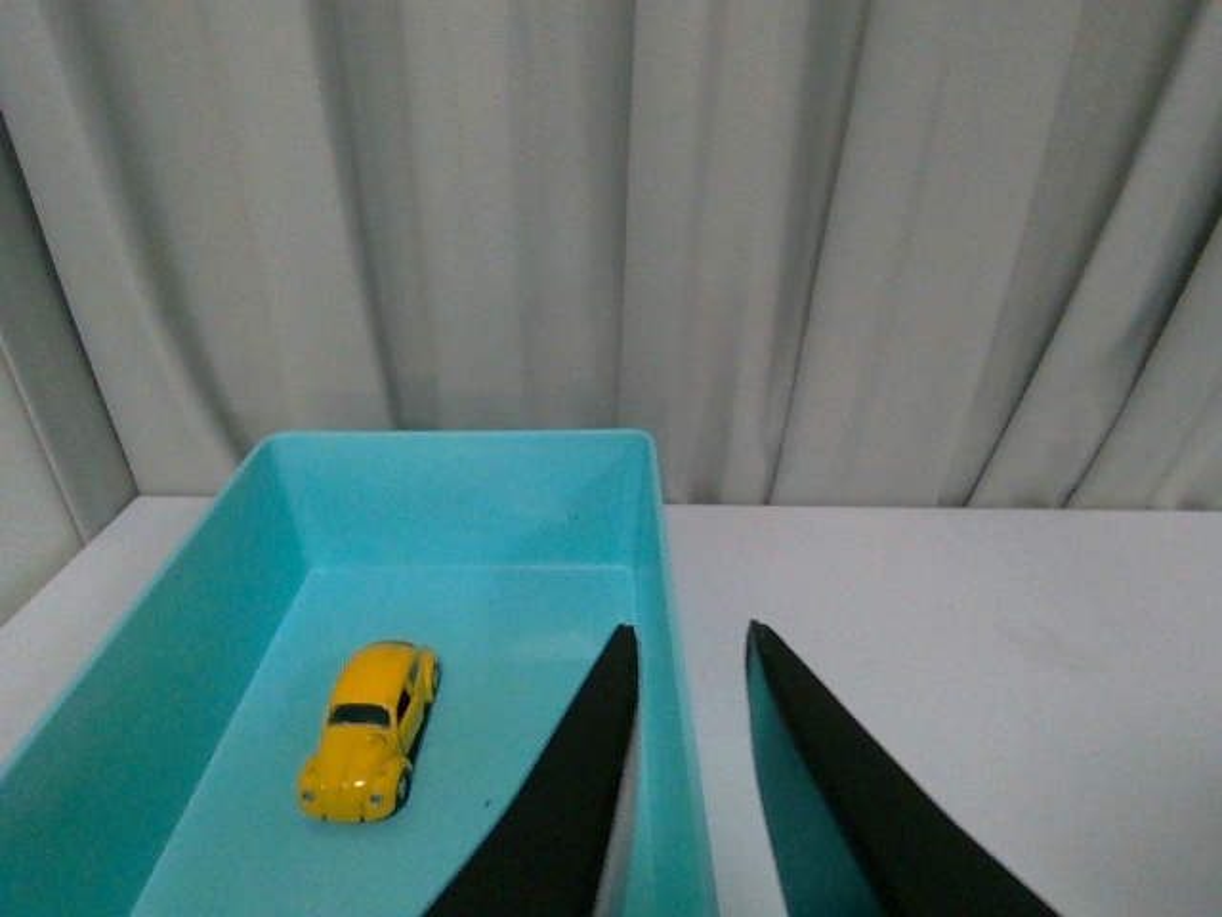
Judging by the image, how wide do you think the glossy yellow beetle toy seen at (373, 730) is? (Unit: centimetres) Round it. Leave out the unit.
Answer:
4
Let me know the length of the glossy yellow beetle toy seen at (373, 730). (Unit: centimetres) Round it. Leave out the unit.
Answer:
9
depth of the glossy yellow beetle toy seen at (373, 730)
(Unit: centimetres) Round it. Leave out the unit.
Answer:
36
